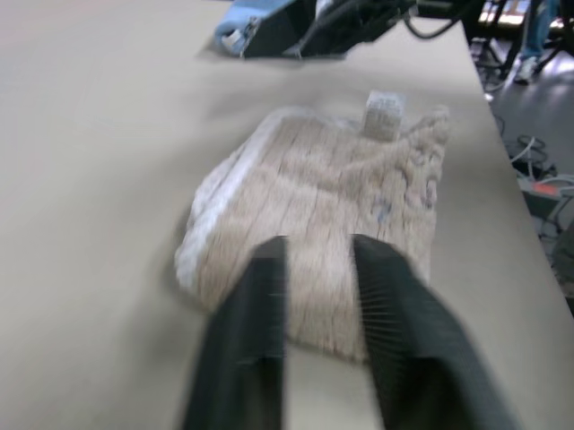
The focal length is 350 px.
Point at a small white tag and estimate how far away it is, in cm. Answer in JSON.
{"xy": [384, 114], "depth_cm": 22.8}
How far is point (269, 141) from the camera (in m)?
0.222
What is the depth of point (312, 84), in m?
0.358
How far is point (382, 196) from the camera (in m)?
0.188
